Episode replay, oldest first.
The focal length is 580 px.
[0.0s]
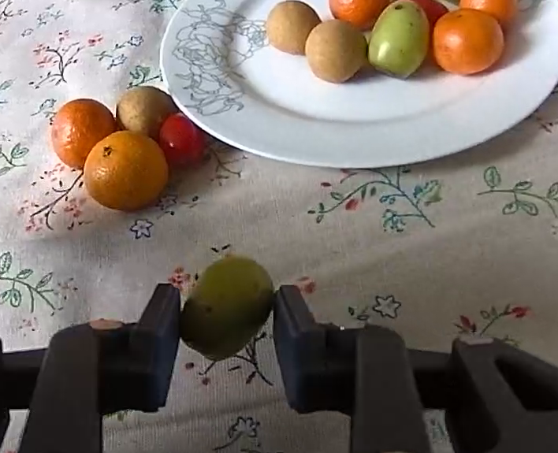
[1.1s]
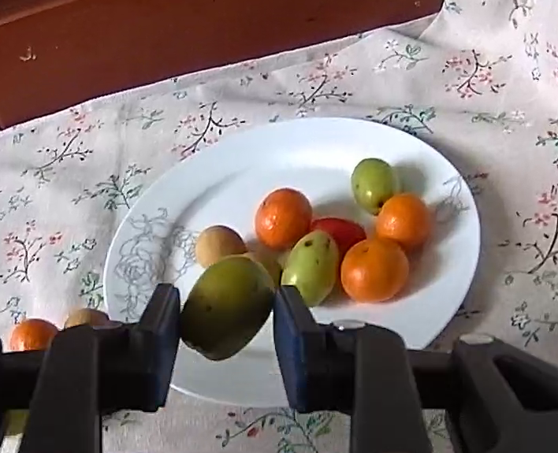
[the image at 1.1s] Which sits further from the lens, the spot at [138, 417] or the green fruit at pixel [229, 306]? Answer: spot at [138, 417]
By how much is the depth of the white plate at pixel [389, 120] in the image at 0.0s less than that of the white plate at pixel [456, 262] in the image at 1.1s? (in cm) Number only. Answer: 4.0
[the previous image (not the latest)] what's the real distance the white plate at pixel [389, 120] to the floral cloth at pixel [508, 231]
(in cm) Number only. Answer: 7.1
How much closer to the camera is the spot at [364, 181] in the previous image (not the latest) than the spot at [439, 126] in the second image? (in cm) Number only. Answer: 13.8
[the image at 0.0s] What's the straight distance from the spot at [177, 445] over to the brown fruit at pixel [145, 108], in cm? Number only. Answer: 14.6
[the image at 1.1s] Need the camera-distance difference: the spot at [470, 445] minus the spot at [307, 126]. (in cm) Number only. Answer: -30.8
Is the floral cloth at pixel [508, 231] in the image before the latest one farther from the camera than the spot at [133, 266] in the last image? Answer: No
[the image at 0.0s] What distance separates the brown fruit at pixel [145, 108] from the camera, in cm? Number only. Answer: 25.2
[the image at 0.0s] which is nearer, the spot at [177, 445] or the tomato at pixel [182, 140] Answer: spot at [177, 445]
